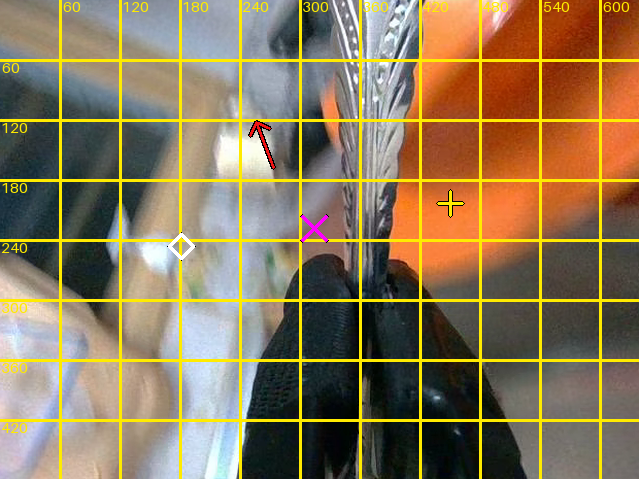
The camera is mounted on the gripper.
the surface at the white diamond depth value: 38.7 centimeters
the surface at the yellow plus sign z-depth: 17.6 centimeters
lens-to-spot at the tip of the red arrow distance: 46.2 centimeters
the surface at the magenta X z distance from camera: 43.0 centimeters
